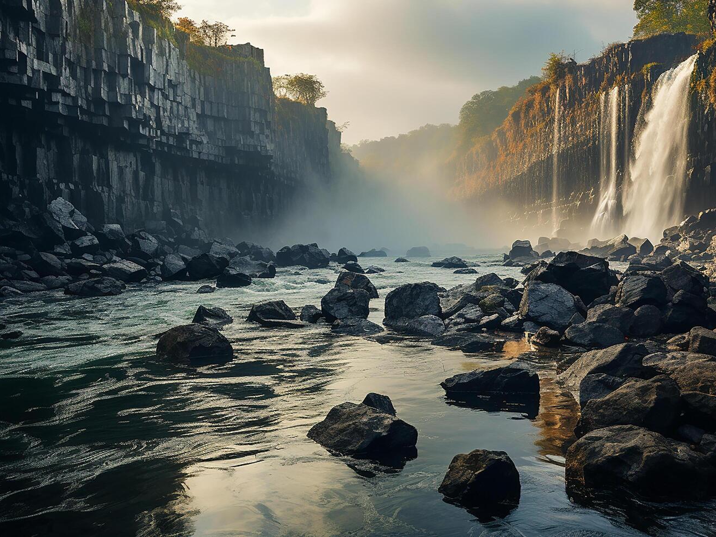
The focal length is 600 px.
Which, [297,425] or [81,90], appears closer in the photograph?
[297,425]

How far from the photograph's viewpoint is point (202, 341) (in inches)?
385

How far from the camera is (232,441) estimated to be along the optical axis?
5.74m

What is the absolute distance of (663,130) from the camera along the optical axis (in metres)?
41.2

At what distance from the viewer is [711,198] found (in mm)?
34920

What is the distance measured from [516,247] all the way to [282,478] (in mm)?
37521

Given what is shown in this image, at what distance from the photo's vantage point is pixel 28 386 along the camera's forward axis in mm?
8184

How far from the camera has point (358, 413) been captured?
5.71m

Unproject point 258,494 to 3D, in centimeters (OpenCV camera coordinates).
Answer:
(-74, 170, 453)

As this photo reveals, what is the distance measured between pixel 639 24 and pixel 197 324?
67.1 meters

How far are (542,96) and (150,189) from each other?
1806 inches

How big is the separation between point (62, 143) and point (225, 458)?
1323 inches

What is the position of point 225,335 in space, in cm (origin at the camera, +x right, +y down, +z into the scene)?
(-266, 135, 1224)

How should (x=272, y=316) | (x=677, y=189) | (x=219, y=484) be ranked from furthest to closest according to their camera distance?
(x=677, y=189) > (x=272, y=316) > (x=219, y=484)

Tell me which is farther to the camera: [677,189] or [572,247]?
[572,247]

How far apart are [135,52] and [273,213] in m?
28.0

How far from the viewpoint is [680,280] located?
11.2 m

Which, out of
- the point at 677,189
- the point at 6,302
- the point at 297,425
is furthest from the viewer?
the point at 677,189

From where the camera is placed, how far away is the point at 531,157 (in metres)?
71.6

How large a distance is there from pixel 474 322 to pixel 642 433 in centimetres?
797

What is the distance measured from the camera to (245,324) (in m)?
13.8

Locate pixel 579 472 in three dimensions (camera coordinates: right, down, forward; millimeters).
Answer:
(1717, 1583, 4516)
